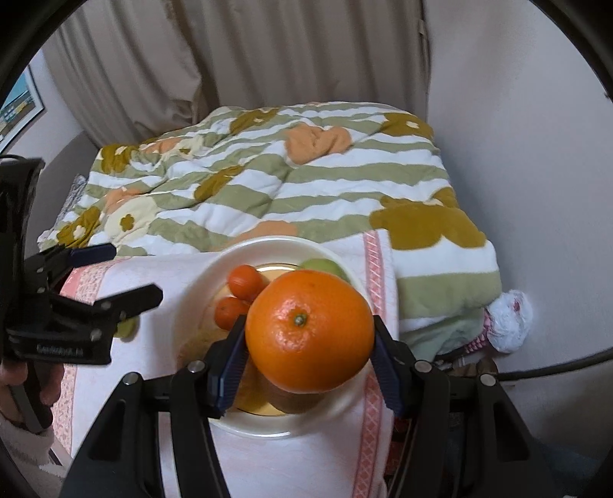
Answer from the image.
depth reading for the point at column 195, row 116 - 101.8 cm.
more distant: the striped floral quilt at column 290, row 191 or the large glossy orange at column 309, row 330 - The striped floral quilt.
the point at column 473, row 196 z-depth - 64.7 cm.
the point at column 360, row 307 depth estimate - 9.3 cm.
the point at column 289, row 365 range from camera - 8.3 cm.
camera-to-point at column 190, row 138 distance - 89.4 cm.
the point at column 345, row 133 range from camera - 68.6 cm.
estimated depth of the point at column 117, row 309 - 10.5 cm.
